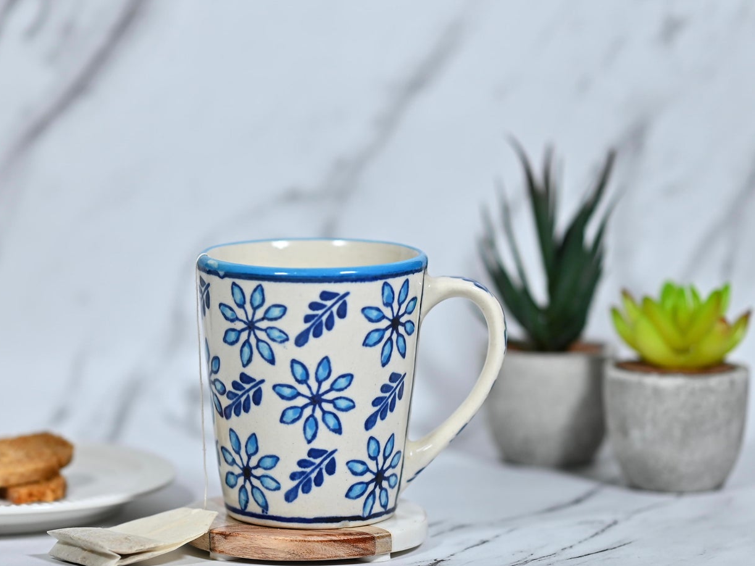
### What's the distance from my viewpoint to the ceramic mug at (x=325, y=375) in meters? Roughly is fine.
about 0.76 meters

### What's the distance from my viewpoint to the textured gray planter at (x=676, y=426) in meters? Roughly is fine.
about 0.88 meters

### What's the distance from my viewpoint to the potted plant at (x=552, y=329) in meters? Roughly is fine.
about 0.95 meters

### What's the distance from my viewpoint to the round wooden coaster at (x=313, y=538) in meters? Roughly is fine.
about 0.76 meters

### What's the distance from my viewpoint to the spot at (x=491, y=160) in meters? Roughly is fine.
about 1.06 meters

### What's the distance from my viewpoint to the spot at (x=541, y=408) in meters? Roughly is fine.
about 0.94 meters

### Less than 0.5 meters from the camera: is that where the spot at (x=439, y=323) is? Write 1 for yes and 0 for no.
0

